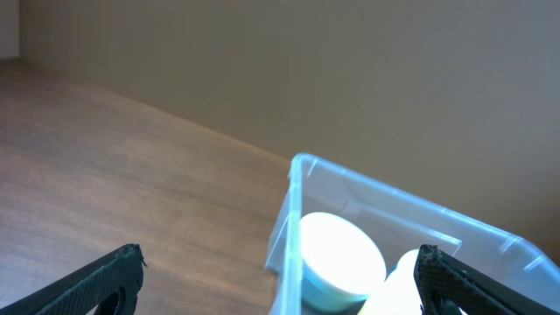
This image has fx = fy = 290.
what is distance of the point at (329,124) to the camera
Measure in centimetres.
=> 62.2cm
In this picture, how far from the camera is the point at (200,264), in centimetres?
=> 33.6cm
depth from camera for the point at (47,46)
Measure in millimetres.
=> 577mm
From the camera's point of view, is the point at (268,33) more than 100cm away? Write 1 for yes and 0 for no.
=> 0
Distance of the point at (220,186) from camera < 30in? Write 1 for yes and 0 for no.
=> 1
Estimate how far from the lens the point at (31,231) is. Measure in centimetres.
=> 29.0cm
